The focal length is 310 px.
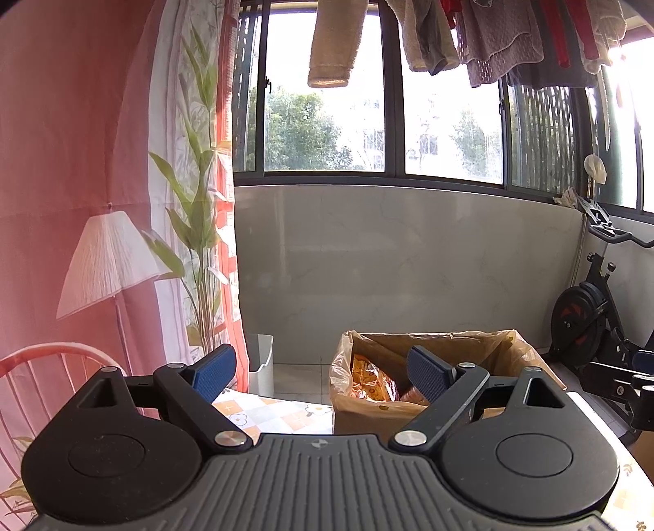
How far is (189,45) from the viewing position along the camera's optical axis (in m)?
0.47

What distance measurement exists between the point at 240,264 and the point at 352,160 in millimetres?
815

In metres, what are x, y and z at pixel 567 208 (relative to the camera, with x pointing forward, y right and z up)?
(1.433, 1.572, 0.437)

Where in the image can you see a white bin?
(260, 364)

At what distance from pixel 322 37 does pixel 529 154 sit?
1477 millimetres

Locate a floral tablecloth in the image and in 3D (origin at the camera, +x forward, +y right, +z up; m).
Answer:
(266, 415), at (0.592, -0.113, -0.292)

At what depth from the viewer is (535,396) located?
0.08m

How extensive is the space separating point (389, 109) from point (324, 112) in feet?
1.19

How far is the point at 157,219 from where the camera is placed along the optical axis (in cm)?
47.7

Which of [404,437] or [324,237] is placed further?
[324,237]

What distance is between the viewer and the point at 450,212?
1477 millimetres

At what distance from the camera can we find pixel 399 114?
1.48 meters

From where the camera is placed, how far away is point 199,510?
38 millimetres

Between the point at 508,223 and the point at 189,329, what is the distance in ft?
5.45

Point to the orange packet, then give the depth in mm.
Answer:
(370, 380), 436 mm

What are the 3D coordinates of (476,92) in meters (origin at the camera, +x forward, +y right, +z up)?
(1.428, 0.948, 1.119)

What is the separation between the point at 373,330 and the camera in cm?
164.5

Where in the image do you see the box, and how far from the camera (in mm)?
(368,417), 302 mm

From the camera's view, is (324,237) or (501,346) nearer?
(501,346)

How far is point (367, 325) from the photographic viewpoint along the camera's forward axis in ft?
5.38

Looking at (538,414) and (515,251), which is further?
(515,251)
